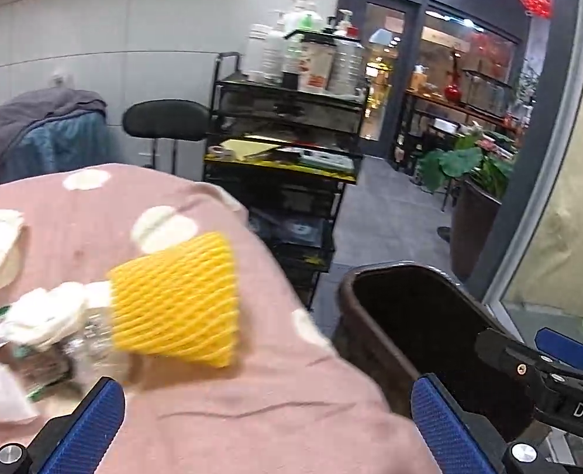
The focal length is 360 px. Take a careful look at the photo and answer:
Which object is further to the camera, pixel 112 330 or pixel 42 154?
pixel 42 154

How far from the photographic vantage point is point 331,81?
0.78 m

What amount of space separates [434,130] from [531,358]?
404.8 cm

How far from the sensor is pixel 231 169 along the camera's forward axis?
0.87m

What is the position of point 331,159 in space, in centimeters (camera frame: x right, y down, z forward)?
(8.6, -16.7, 76.0)

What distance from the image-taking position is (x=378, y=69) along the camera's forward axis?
398.1cm

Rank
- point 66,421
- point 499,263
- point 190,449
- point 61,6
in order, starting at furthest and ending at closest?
1. point 499,263
2. point 61,6
3. point 190,449
4. point 66,421

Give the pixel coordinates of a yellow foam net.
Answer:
[177, 309]

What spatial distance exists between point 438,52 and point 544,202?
3.32 metres

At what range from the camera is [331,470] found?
15.6 centimetres

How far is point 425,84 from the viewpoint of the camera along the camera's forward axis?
3931 millimetres

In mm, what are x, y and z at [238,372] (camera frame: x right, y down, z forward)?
(-33, 85, 213)

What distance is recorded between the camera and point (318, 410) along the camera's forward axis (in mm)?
192

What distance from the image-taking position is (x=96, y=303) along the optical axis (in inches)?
8.96

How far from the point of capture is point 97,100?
41.19 inches

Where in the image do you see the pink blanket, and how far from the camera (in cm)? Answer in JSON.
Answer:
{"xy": [210, 469], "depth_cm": 15.0}

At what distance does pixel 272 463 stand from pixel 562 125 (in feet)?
5.46

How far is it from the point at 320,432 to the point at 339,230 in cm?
224.2

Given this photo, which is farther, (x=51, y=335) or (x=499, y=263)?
(x=499, y=263)
